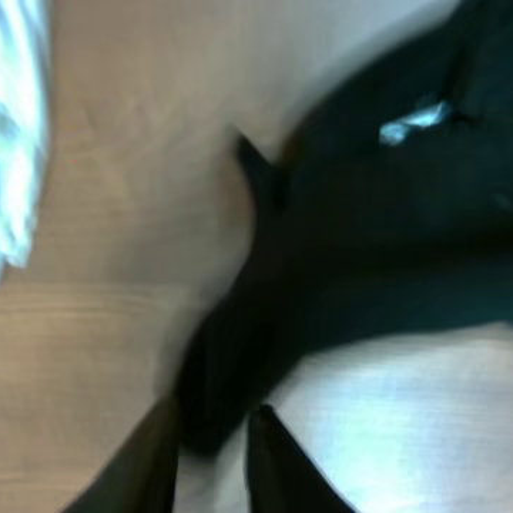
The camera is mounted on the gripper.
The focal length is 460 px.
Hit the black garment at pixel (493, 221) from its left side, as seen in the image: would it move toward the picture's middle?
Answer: no
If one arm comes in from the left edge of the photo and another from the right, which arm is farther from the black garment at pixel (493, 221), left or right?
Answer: left
